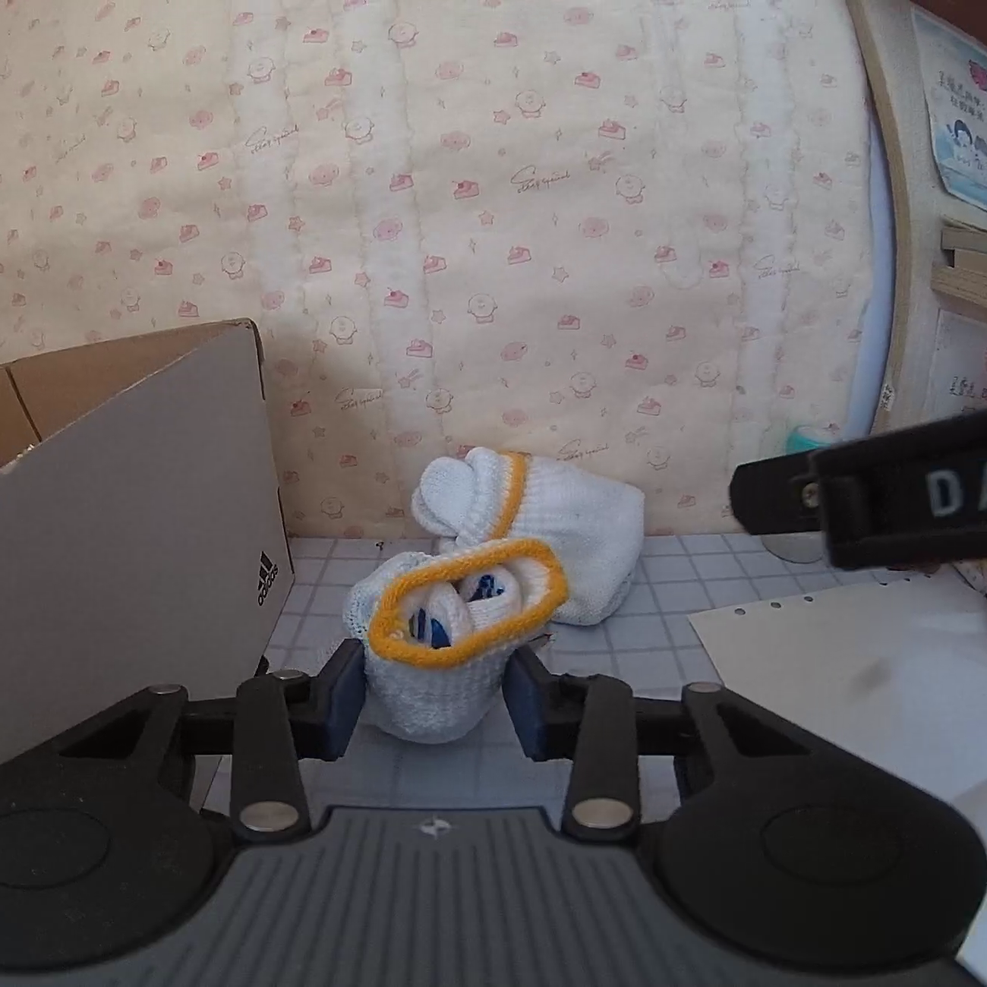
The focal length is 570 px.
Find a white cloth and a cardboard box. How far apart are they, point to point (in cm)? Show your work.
White cloth: at (423, 704), depth ≈ 12.6 cm
Cardboard box: at (115, 556), depth ≈ 11.2 cm
Difference across the image ≈ 7.7 cm
Depth difference = 12.6 − 11.2 = 1.4 cm
Total distance = √(difference across the image² + depth difference²) = √(7.7² + 1.4²) = 7.8 cm
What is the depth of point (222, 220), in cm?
20.1
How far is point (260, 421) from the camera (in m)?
0.202
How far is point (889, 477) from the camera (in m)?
0.068
